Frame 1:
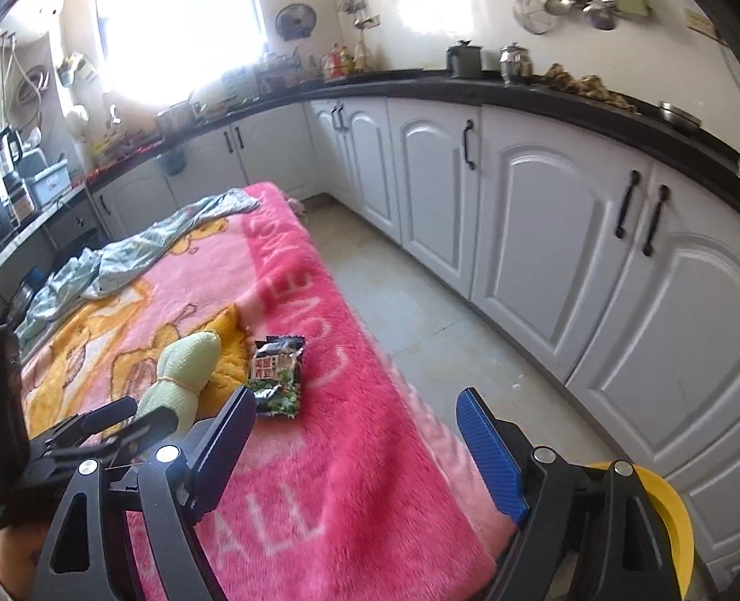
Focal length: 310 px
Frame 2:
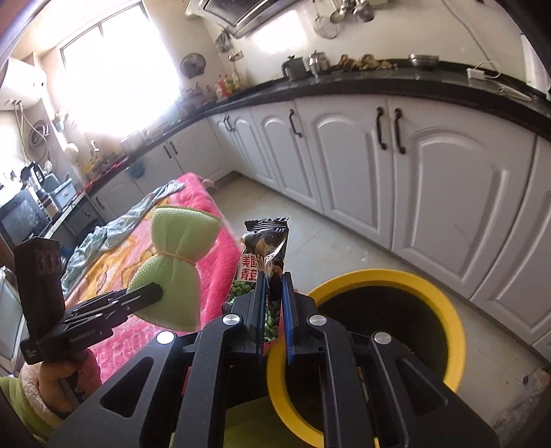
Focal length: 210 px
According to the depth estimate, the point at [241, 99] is 97.8 centimeters from the camera.
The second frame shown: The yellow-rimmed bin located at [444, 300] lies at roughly 20.9 centimeters from the camera.
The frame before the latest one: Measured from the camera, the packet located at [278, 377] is 24.0 centimeters away.
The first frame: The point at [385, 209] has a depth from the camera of 121.0 centimeters.
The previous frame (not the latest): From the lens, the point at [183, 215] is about 54.9 centimeters away.
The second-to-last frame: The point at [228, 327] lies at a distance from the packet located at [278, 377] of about 10.0 centimeters.
